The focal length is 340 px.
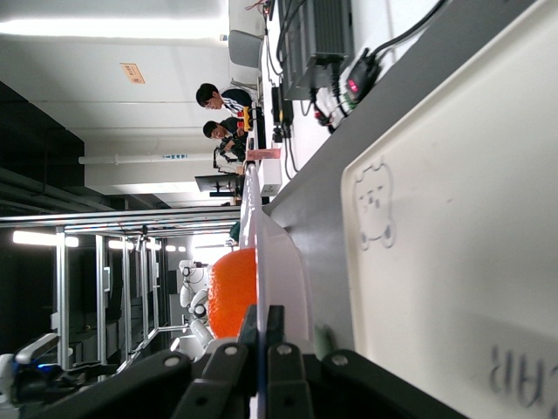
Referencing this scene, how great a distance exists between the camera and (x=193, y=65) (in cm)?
356.2

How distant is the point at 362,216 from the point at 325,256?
0.658 feet

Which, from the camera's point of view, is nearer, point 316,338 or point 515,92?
point 515,92

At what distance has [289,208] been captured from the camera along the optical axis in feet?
3.255

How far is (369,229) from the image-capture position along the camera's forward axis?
1.353ft

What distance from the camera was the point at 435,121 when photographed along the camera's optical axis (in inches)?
10.68

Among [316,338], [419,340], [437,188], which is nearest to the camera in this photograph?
[437,188]

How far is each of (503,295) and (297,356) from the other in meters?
0.166

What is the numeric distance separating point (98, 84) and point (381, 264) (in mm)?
4313

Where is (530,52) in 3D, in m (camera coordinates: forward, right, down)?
(0.185, 0.137, -0.087)

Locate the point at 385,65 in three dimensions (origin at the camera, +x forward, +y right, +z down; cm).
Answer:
(37.6, 11.6, -16.2)

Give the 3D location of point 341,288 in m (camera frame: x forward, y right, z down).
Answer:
(0.536, 0.094, 0.124)

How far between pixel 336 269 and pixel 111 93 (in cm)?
430.1

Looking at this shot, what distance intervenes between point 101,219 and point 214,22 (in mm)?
2326

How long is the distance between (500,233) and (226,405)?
0.201 metres

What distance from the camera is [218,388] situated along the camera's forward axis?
0.091m

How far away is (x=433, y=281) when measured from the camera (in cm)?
28.5

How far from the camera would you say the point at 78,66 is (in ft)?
11.311

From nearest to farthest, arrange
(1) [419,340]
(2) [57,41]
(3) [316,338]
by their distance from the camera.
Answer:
(1) [419,340] < (3) [316,338] < (2) [57,41]

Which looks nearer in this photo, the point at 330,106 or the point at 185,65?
the point at 330,106

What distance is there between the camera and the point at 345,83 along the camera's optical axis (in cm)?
44.5

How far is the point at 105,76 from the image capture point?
364.8 cm
